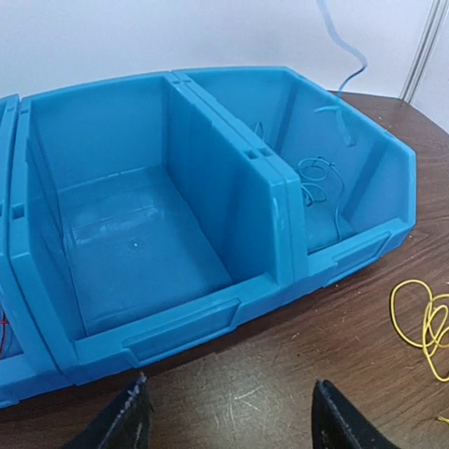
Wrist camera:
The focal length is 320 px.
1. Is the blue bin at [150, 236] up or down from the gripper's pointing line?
down
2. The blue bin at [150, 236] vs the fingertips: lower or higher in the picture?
higher
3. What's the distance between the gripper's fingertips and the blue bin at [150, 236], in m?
0.210
